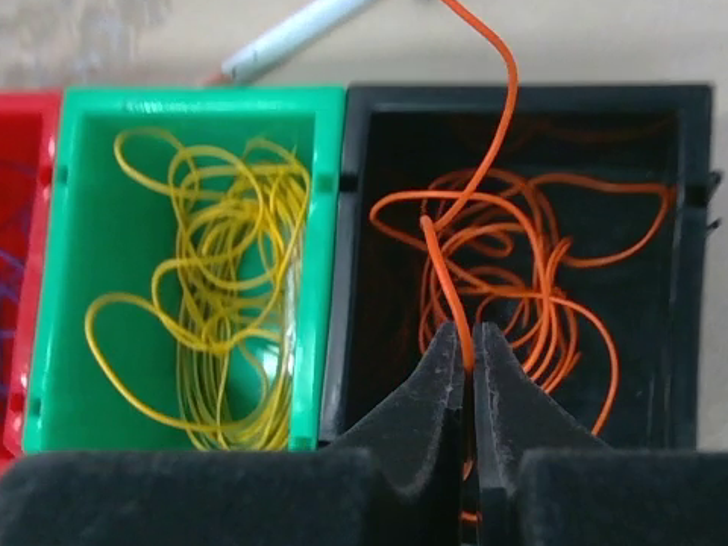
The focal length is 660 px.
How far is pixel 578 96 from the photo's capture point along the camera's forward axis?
19.7 centimetres

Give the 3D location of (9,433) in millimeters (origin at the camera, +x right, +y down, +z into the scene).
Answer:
(-133, 61, 277)

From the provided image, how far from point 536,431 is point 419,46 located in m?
0.255

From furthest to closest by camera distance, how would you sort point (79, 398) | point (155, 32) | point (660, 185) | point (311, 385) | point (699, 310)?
1. point (155, 32)
2. point (79, 398)
3. point (660, 185)
4. point (311, 385)
5. point (699, 310)

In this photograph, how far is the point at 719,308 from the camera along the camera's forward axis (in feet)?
0.801

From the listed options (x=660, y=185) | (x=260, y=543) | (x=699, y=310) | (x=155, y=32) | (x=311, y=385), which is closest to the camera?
(x=260, y=543)

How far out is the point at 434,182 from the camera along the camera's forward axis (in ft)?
0.853

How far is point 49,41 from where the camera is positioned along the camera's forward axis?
395 mm

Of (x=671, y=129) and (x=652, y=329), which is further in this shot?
(x=652, y=329)

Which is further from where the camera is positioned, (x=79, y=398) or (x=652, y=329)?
(x=79, y=398)

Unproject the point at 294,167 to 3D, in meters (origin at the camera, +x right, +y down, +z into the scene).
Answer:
(-0.026, -0.042, 0.268)

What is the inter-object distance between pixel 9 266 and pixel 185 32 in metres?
0.149

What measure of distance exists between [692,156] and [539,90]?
0.052m

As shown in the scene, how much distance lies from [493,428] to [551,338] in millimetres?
178

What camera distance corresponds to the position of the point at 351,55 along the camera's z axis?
1.046 feet

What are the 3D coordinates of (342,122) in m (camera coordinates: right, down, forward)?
(-0.007, -0.052, 0.229)

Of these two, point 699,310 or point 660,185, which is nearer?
point 699,310

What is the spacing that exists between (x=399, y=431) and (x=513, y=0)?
0.255 meters

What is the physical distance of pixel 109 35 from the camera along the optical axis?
378 mm

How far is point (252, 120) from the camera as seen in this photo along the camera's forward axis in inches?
9.77

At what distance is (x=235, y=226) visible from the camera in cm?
30.9

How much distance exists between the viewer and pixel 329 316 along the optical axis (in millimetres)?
226

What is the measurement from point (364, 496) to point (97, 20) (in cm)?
40.3
